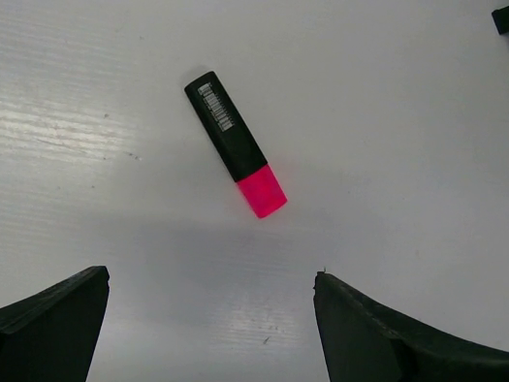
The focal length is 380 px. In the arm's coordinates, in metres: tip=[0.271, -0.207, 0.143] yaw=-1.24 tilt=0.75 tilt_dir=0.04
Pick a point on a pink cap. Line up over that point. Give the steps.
Pink cap: pixel (261, 189)
Where the gripper would land: (169, 229)
Offset right in the picture ≈ 0.063 m
Offset up in the picture ≈ 0.029 m
Picture right, in the arm's axes = (cos(yaw), sin(yaw)) = (cos(-1.24), sin(-1.24)) = (0.325, -0.946)
Picture up, in the arm's axes = (-sin(yaw), cos(yaw)) = (0.946, 0.325)
Move = offset right * picture right + offset up * picture up = 0.063 * (0.325, -0.946) + 0.029 * (0.946, 0.325) = (0.048, -0.050) m
Goal = tip + move = (0.271, -0.207) + (0.048, -0.050) = (0.319, -0.257) m
Distance to move = sqrt(0.048^2 + (-0.050)^2) = 0.069 m
Lined up before moving (within 0.02 m)? 0.069 >= 0.02, so no
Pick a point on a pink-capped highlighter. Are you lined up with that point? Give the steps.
Pink-capped highlighter: pixel (241, 155)
Where the gripper would land: (169, 229)
Offset right in the picture ≈ 0.048 m
Offset up in the picture ≈ 0.052 m
Picture right, in the arm's axes = (cos(yaw), sin(yaw)) = (cos(-1.24), sin(-1.24)) = (0.325, -0.946)
Picture up, in the arm's axes = (-sin(yaw), cos(yaw)) = (0.946, 0.325)
Move = offset right * picture right + offset up * picture up = 0.048 * (0.325, -0.946) + 0.052 * (0.946, 0.325) = (0.065, -0.029) m
Goal = tip + move = (0.271, -0.207) + (0.065, -0.029) = (0.336, -0.236) m
Distance to move = sqrt(0.065^2 + (-0.029)^2) = 0.071 m
Lined up (within 0.02 m)? 0.071 >= 0.02, so no
